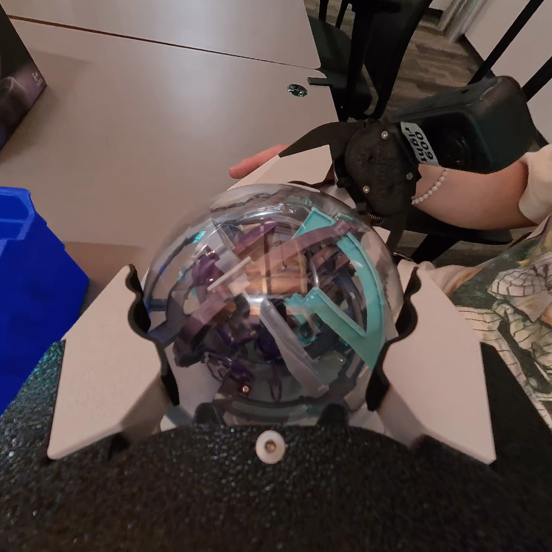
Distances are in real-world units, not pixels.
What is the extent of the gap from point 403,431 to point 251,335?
0.063 metres

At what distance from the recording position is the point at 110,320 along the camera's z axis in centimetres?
8.5

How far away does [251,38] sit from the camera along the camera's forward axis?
1.598 ft

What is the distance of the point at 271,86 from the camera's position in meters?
0.423

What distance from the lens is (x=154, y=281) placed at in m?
0.118

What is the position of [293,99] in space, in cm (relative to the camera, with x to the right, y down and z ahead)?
(2.9, -29.8, 41.9)

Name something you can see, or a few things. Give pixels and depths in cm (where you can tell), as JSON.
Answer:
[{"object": "maze ball", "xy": [265, 289], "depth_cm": 10.6}, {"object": "black chair", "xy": [343, 54]}, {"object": "pale table", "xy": [140, 117], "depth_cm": 33.5}, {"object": "blue bin", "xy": [21, 289], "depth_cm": 14.4}]

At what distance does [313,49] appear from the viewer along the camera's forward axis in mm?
519

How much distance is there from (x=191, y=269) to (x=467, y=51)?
4153mm

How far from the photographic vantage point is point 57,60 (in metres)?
0.355

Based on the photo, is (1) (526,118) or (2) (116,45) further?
(2) (116,45)

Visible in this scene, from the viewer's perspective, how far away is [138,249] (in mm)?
250

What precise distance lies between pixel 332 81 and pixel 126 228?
906mm

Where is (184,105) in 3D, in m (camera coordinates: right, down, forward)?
(-0.136, -0.252, 0.363)

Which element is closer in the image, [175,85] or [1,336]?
[1,336]

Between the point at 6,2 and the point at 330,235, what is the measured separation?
2.250 ft

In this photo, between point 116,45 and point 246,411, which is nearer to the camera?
point 246,411

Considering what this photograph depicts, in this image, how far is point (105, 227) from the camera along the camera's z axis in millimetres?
254
